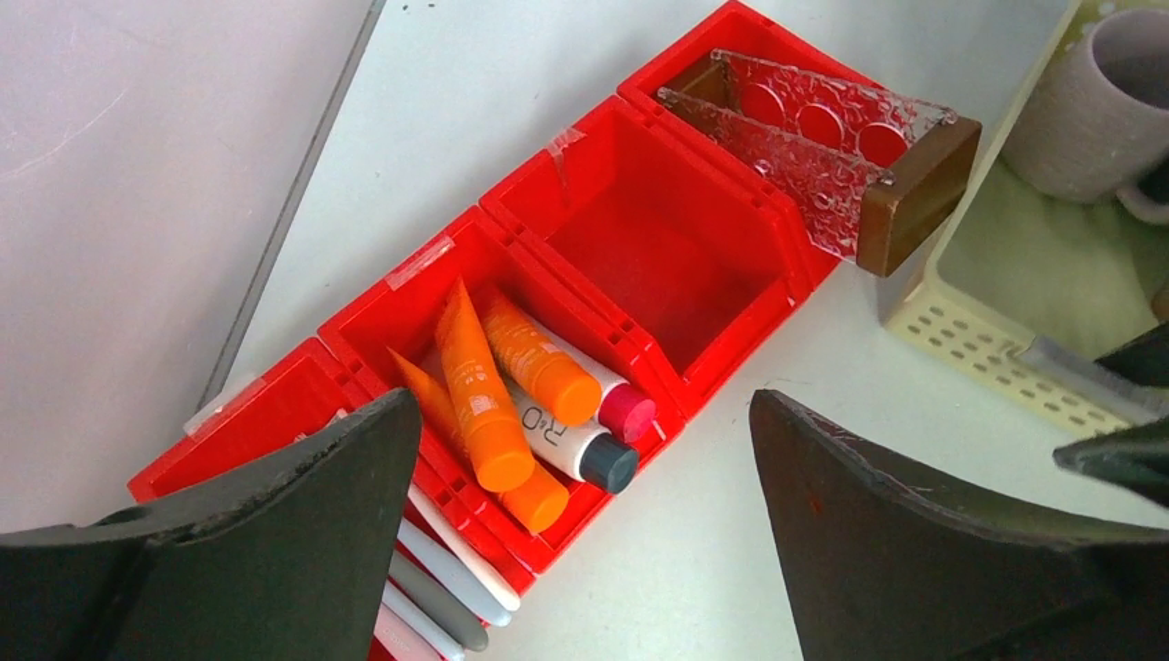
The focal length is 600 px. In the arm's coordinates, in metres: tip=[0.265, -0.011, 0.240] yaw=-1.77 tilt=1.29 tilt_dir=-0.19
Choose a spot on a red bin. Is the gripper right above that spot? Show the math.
Red bin: at (662, 247)
Where the gripper would land: (606, 509)
Error right in the image ≈ 0.043 m
Error up in the image ≈ 0.188 m
Image right, in the arm's axes = (cos(yaw), sin(yaw)) = (cos(-1.77), sin(-1.77)) = (-0.198, -0.980)
Image up, in the arm's axes = (-sin(yaw), cos(yaw)) = (0.980, -0.198)
Move = error right · image right + error up · image up = 0.043 · (-0.198, -0.980) + 0.188 · (0.980, -0.198) = (0.176, -0.079) m
New position = tip + move = (0.265, -0.011) + (0.176, -0.079) = (0.441, -0.090) m
Length of the move = √(0.176² + (-0.079)²) = 0.193 m
Lined up (within 0.02 m)? 0.193 ≥ 0.02, so no
